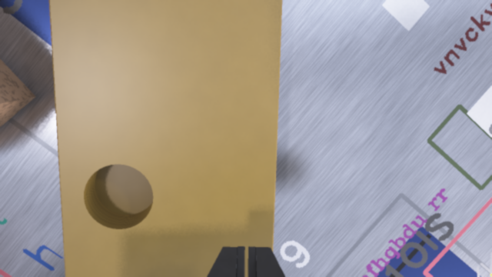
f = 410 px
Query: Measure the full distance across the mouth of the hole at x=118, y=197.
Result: roughly 2.4 centimeters
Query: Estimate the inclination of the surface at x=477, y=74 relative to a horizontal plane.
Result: roughly 0 deg
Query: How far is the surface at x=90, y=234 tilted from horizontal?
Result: roughly 0 deg
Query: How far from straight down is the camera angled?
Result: roughly 12 deg
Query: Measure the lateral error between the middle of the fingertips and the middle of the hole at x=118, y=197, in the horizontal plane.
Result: roughly 4.5 centimeters
